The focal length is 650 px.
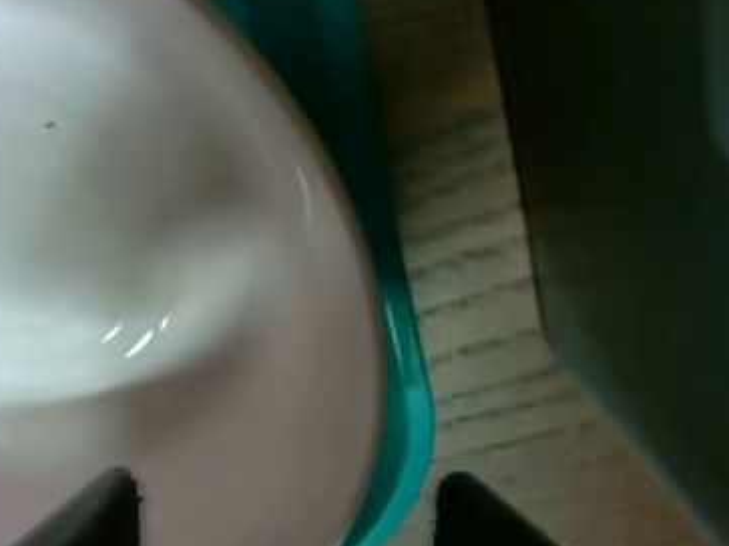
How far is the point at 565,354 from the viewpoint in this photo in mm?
130

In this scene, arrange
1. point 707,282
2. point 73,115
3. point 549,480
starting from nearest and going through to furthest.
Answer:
point 707,282
point 73,115
point 549,480

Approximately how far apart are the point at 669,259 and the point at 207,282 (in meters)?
0.070

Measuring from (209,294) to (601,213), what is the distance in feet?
0.209

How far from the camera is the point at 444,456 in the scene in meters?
0.147

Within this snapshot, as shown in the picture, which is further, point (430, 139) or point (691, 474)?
point (430, 139)

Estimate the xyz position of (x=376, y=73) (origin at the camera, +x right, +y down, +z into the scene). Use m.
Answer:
(0.002, -0.034, 0.112)

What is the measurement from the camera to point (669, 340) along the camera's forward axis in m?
0.090

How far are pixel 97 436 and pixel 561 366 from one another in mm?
93

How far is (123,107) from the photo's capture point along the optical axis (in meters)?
0.099

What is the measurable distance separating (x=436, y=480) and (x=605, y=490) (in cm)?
3.9

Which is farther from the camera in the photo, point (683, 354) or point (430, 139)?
point (430, 139)

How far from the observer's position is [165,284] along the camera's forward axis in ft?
0.370

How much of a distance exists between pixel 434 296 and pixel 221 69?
60mm

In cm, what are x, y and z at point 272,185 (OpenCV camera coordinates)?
(-1.5, -1.4, 10.2)

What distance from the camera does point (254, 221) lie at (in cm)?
10.5

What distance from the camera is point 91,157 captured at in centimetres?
10.2

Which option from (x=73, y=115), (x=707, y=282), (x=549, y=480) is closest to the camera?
(x=707, y=282)

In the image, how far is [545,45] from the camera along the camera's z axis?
0.322ft

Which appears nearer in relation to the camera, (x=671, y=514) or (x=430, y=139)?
(x=430, y=139)

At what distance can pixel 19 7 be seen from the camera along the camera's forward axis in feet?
0.296

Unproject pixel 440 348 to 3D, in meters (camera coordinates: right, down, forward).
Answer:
(0.015, 0.015, 0.136)

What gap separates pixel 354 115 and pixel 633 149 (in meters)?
0.038
